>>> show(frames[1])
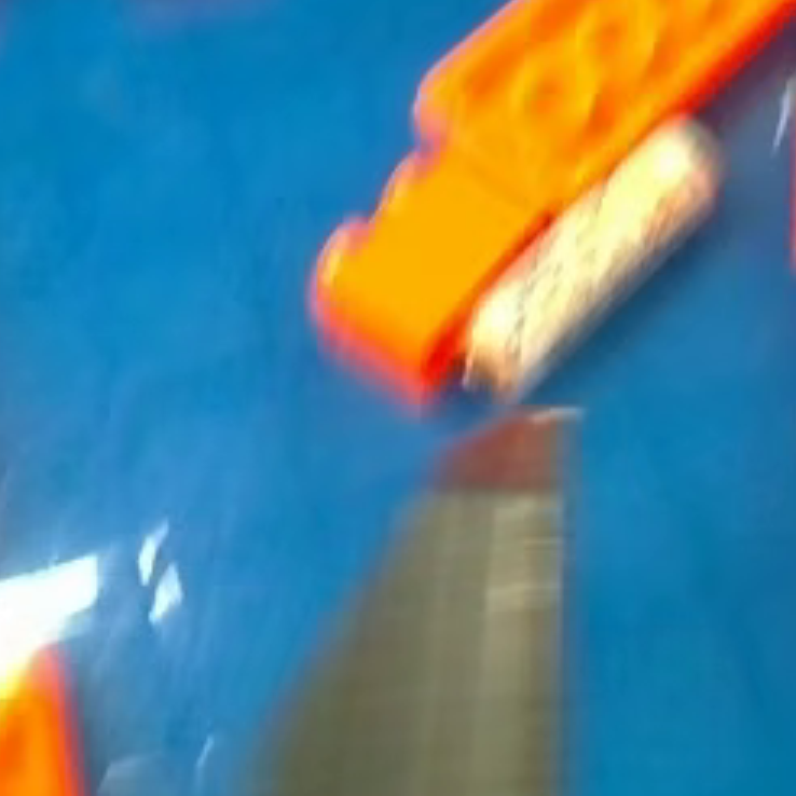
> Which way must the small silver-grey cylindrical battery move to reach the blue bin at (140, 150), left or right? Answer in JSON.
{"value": "left"}
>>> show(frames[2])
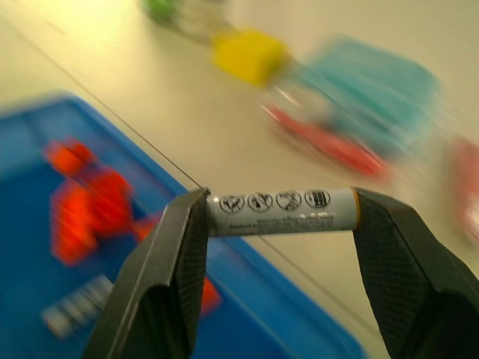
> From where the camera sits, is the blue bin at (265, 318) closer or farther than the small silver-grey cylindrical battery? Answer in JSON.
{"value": "farther"}
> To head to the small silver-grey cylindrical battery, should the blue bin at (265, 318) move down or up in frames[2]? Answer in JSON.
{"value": "up"}
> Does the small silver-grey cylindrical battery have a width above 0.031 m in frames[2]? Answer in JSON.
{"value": false}
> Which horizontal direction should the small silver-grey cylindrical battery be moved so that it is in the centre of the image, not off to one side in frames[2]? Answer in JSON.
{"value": "left"}
